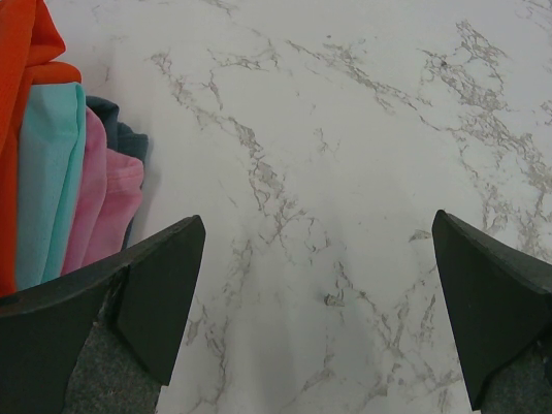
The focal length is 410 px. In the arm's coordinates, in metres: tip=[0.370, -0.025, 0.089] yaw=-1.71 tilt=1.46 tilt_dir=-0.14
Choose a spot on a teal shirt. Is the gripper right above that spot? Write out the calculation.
Teal shirt: pixel (53, 132)
Spot straight below the gripper: (317, 289)
Offset right in the picture ~ -0.117 m
Offset up in the picture ~ 0.046 m
Picture right, in the arm's axes = (cos(yaw), sin(yaw)) = (cos(-1.71), sin(-1.71)) = (-0.139, -0.990)
Picture up, in the arm's axes = (-sin(yaw), cos(yaw)) = (0.990, -0.139)
Move = offset right * picture right + offset up * picture up = -0.117 * (-0.139, -0.990) + 0.046 * (0.990, -0.139) = (0.062, 0.109) m
Goal = tip + move = (0.370, -0.025) + (0.062, 0.109) = (0.432, 0.084) m
Distance to move = sqrt(0.062**2 + 0.109**2) = 0.125 m
Lined up (within 0.02 m)? 0.125 >= 0.02, so no
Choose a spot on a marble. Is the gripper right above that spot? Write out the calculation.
Marble: pixel (332, 85)
Spot straight below the gripper: (317, 289)
Offset right in the picture ~ 0.010 m
Offset up in the picture ~ 0.143 m
Picture right, in the arm's axes = (cos(yaw), sin(yaw)) = (cos(-1.71), sin(-1.71)) = (-0.139, -0.990)
Picture up, in the arm's axes = (-sin(yaw), cos(yaw)) = (0.990, -0.139)
Move = offset right * picture right + offset up * picture up = 0.010 * (-0.139, -0.990) + 0.143 * (0.990, -0.139) = (0.140, -0.030) m
Goal = tip + move = (0.370, -0.025) + (0.140, -0.030) = (0.510, -0.055) m
Distance to move = sqrt(0.140**2 + (-0.030)**2) = 0.143 m
Lined up (within 0.02 m)? 0.143 >= 0.02, so no
